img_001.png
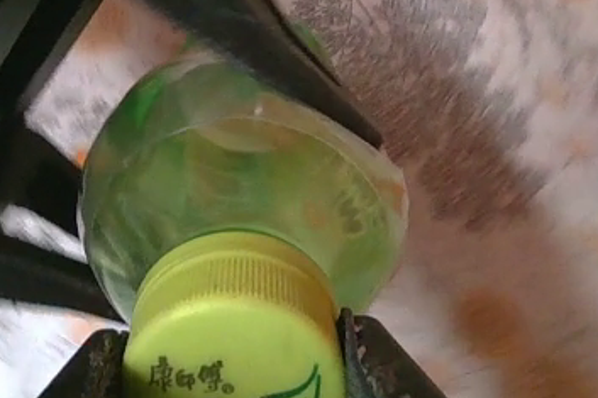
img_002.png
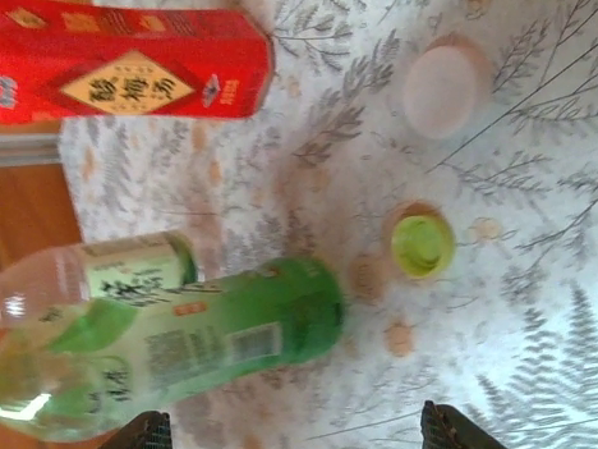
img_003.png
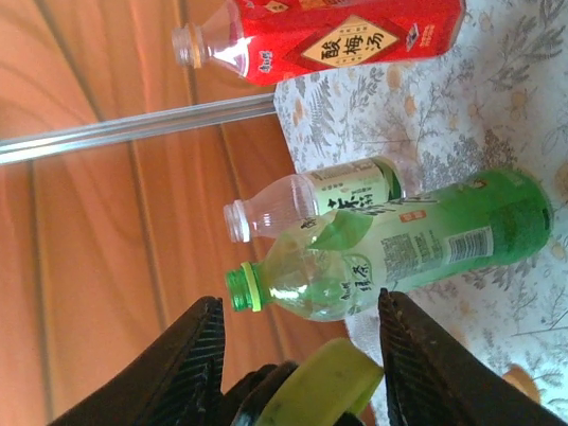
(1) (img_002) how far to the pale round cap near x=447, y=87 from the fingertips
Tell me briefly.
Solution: Estimated at 17.4 centimetres.
